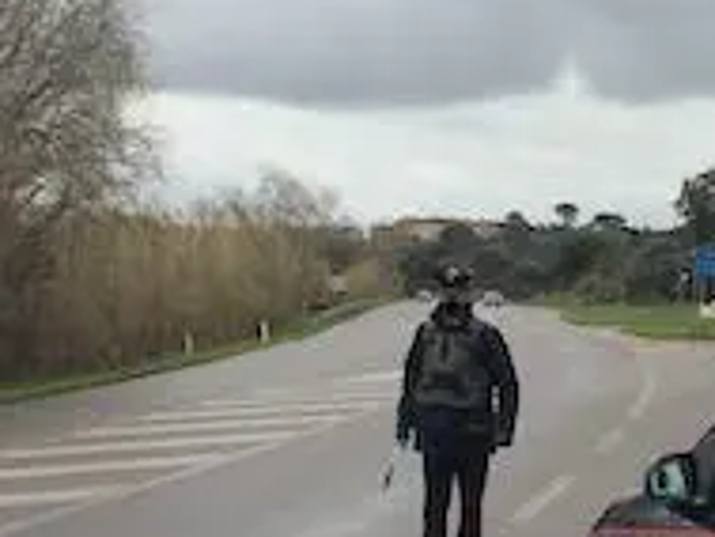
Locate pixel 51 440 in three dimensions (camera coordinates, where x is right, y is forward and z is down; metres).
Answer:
(-3.65, 26.24, 2.09)

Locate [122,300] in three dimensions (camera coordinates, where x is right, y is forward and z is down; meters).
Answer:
(-6.67, 62.62, 0.95)

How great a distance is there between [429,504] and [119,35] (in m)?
39.2

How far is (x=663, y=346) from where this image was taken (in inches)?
2060

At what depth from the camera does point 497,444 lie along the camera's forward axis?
1235cm

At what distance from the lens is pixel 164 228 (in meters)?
69.9

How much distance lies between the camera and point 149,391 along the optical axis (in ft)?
129

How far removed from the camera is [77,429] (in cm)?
2838

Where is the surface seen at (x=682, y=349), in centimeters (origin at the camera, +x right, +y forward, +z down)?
(761, 4932, 190)

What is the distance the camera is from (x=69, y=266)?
5524 centimetres

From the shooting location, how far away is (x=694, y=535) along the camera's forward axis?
6662mm

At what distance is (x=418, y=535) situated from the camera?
49.3 ft

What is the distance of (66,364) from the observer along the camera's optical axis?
5631 cm
